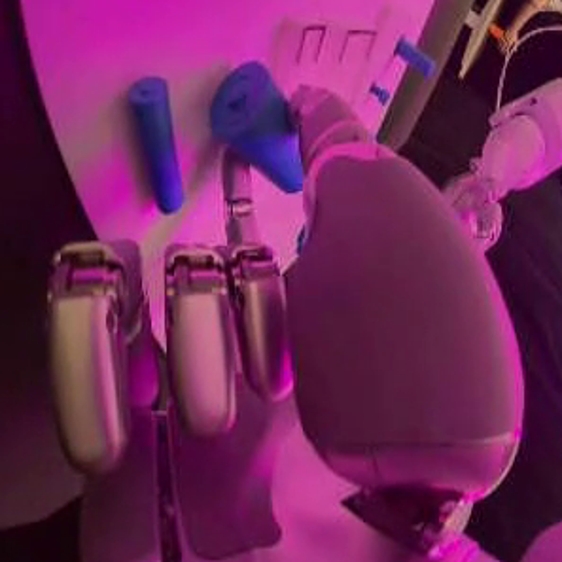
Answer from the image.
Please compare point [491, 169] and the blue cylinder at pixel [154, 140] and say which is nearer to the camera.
Pretty sure it's the blue cylinder at pixel [154, 140].
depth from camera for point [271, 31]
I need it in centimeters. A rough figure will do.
Around 10cm.
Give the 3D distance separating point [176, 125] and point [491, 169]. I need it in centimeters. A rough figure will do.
Roughly 41cm.
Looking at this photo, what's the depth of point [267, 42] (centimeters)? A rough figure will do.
Close to 10cm.
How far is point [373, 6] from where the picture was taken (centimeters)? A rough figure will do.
It's about 14cm away.
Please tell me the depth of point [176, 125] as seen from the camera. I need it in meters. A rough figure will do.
I'd estimate 0.10m.
